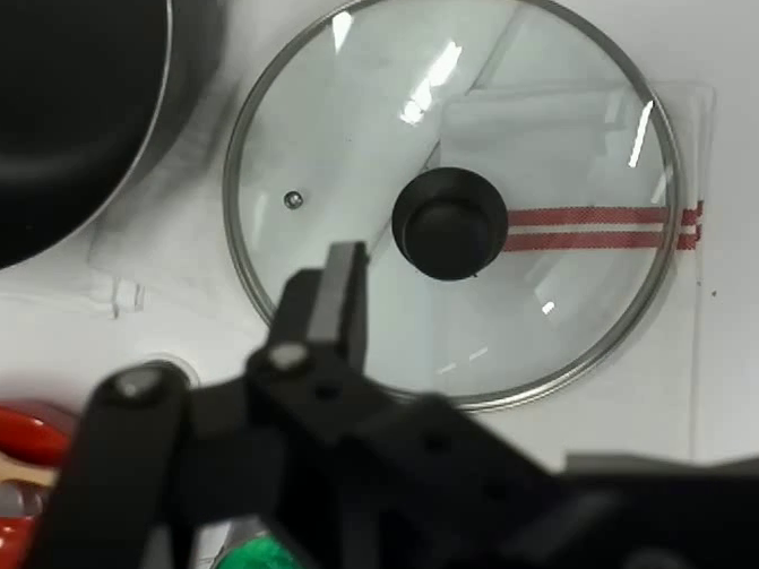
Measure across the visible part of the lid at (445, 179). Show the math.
Real size ~ 24.8 cm
Edges: (263, 74), (651, 299)
Size in pixels = sqrt((651 - 263)**2 + (299 - 74)**2) = 449 px
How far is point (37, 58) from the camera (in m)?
0.447
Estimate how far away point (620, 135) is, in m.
0.450
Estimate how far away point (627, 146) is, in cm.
45.1
